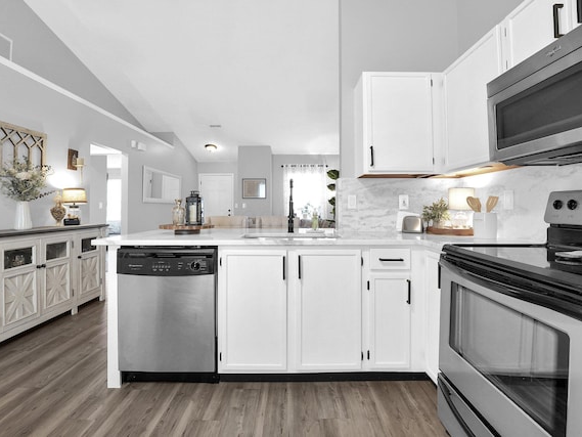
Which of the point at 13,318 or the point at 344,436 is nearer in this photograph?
the point at 344,436

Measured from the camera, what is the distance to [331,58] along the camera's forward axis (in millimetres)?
5406

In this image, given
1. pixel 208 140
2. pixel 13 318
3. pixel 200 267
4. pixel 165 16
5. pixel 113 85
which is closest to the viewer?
pixel 200 267

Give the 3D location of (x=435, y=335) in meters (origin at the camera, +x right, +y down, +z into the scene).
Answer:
(0.83, 0.67, 2.05)

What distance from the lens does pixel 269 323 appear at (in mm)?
2180

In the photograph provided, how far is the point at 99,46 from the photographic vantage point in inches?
207

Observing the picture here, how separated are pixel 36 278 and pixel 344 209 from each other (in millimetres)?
2781

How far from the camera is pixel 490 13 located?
2440 mm

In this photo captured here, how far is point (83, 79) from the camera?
5.45 meters

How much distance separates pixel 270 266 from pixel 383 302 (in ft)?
2.41

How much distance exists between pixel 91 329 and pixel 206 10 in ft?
13.1

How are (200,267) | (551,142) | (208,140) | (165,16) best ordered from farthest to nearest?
1. (208,140)
2. (165,16)
3. (200,267)
4. (551,142)

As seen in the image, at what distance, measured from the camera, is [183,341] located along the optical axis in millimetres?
2146

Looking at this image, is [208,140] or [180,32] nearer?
[180,32]

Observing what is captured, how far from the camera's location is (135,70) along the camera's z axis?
19.0ft

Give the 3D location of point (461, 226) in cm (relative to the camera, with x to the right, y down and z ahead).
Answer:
(126, 6, 264)

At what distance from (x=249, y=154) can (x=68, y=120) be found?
488 cm

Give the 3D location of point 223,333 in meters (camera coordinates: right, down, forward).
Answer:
(-0.42, 0.70, 2.17)

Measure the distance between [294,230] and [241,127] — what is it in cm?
521

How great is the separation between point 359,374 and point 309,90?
5.18 m

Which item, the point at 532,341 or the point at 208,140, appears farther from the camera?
the point at 208,140

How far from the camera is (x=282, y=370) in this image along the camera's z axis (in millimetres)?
2185

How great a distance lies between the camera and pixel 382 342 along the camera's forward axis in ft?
7.25
